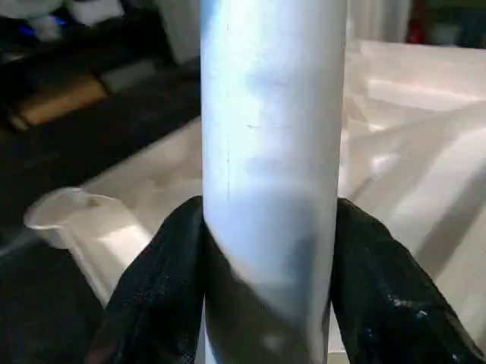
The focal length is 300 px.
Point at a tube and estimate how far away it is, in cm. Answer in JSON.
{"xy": [272, 53], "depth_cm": 7.0}
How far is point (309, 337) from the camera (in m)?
0.084
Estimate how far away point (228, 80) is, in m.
0.074
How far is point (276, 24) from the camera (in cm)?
6.8
